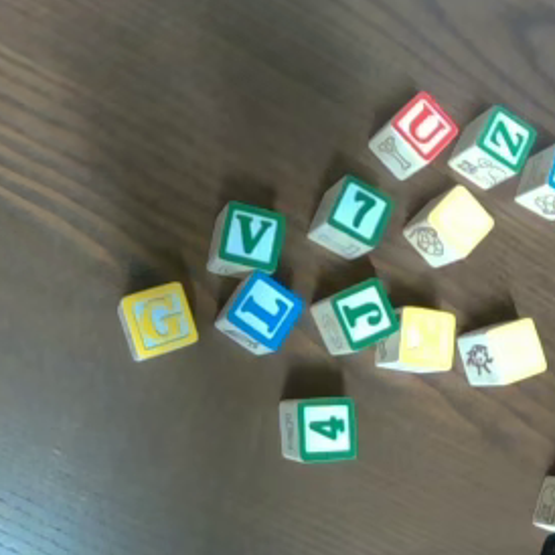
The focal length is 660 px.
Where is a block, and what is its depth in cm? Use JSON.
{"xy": [420, 132], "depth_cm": 35.2}
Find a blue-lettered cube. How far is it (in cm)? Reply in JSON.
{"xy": [258, 319], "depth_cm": 32.2}
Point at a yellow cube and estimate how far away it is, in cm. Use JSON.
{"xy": [154, 310], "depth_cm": 31.0}
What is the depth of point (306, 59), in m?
0.38
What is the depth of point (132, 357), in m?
0.34
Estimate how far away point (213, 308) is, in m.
0.35
